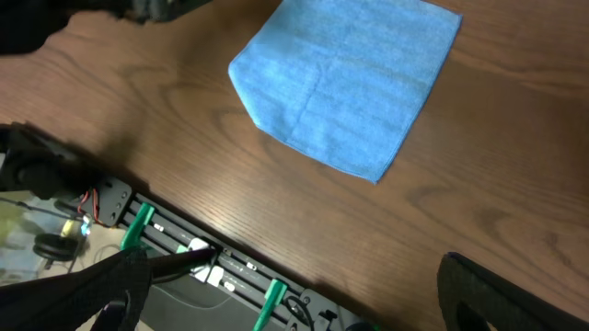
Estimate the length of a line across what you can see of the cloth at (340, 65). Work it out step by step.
True span: about 28.8 cm
Edges: (262, 28), (422, 104)
Span in pixels = sqrt((422 - 262)^2 + (104 - 28)^2) = 177 px
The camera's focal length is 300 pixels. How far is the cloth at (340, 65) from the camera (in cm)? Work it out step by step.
Distance = focal length * true span / span in pixels = 300 * 28.8 / 177 = 48.8 cm
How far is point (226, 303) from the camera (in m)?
0.428
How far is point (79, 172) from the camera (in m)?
0.460
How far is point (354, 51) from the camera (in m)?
0.468
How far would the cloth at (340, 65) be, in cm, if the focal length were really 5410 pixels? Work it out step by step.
Distance = focal length * true span / span in pixels = 5410 * 28.8 / 177 = 880.3 cm
